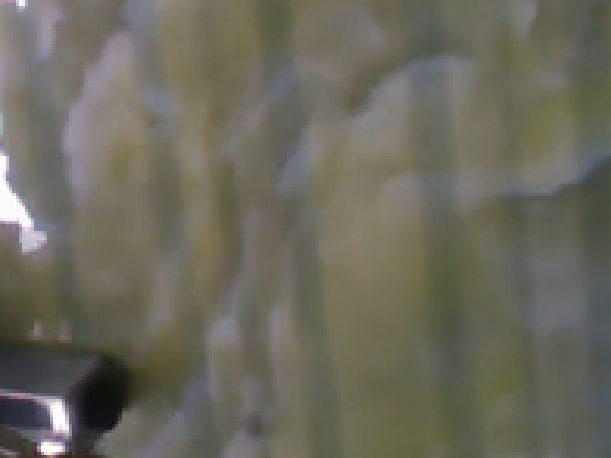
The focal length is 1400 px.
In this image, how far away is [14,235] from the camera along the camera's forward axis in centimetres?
44.0

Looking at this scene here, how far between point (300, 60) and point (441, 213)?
0.181 feet

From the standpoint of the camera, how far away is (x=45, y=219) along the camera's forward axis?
0.433 meters

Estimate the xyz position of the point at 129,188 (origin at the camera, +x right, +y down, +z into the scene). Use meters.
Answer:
(-0.052, -0.012, 0.418)

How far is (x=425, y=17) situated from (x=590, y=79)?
4.3cm

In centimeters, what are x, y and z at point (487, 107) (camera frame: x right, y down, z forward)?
(4.6, -3.1, 37.0)

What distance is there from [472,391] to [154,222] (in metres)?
0.102

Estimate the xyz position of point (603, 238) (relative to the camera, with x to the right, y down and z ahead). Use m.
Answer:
(0.074, 0.002, 0.373)

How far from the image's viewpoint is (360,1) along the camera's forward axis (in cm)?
37.1

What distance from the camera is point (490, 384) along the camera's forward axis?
1.311 feet

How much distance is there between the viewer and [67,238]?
1.420 feet

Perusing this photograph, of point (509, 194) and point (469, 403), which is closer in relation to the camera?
point (509, 194)

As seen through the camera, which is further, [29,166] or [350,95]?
[29,166]

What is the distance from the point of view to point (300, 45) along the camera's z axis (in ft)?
1.252

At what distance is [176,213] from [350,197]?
0.055m

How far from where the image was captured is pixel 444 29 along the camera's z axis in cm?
36.6

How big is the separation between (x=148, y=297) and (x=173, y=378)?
27 mm

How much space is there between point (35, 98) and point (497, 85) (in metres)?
0.138

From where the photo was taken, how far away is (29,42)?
16.20 inches

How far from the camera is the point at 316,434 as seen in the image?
42.6 centimetres
